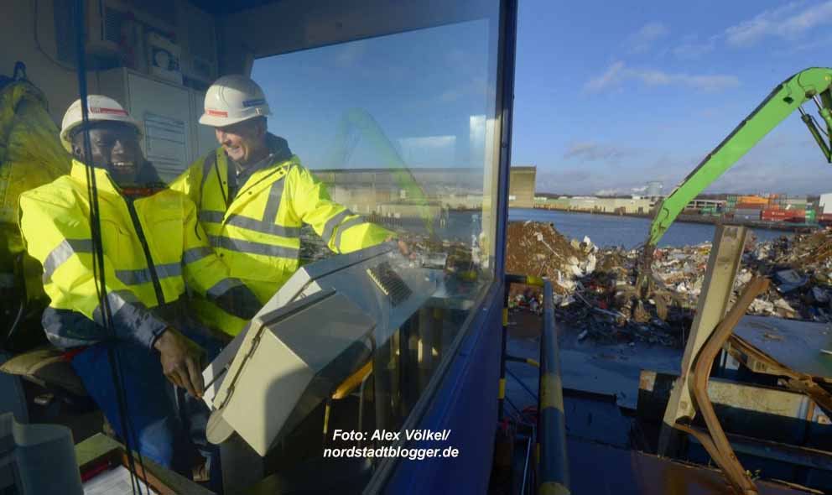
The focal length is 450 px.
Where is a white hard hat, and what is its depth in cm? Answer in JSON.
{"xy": [94, 115], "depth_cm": 162.3}
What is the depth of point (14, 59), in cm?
158.2
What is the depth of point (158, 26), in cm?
188.4
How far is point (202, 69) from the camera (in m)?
2.09
